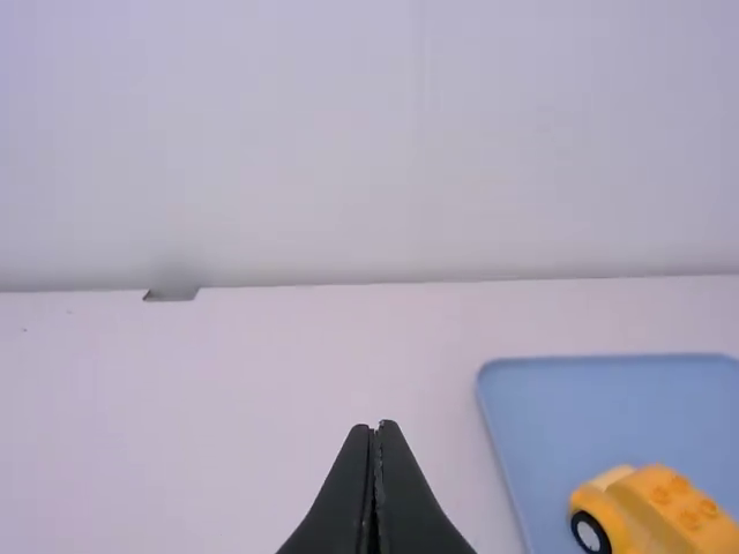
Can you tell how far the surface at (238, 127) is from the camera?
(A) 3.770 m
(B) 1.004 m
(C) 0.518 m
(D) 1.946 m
(C)
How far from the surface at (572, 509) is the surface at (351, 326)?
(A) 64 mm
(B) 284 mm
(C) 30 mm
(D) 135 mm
(B)
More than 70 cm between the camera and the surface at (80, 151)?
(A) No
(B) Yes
(A)
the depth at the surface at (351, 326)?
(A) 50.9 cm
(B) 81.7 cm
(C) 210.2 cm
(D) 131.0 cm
(A)
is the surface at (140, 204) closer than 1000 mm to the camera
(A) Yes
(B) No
(A)
